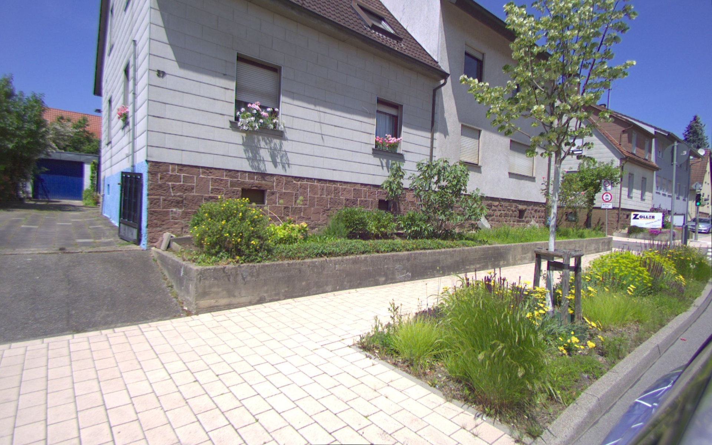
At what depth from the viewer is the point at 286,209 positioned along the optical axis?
336 inches

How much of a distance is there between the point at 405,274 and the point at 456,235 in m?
3.26

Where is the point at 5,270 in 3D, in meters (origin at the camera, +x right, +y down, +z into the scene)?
(-4.70, 0.69, 5.00)

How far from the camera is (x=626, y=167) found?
23.8 m

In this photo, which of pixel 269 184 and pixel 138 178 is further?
pixel 269 184

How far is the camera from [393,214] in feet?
30.6

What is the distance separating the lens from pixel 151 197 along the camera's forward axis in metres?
6.78

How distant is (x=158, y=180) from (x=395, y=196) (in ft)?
20.6

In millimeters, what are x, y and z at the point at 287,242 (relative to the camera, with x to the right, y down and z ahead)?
(-1087, 404, 6332)

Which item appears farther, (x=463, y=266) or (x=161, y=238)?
(x=463, y=266)

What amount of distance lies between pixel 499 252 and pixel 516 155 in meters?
7.18

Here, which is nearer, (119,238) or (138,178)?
(138,178)

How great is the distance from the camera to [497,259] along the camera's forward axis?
30.5 ft

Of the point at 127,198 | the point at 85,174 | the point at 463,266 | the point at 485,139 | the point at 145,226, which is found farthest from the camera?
the point at 85,174

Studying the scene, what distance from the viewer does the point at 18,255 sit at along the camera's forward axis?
219 inches

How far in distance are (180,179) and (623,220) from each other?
27108mm

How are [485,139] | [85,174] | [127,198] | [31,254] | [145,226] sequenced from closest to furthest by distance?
[31,254] < [145,226] < [127,198] < [485,139] < [85,174]

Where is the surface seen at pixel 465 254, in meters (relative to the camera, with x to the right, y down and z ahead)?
(2.61, 0.80, 8.42)

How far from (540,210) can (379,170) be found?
10005mm

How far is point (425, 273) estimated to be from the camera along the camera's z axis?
7.52m

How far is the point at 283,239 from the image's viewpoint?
6.55 metres

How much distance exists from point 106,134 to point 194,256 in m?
9.24

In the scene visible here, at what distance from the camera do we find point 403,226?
9.43 metres
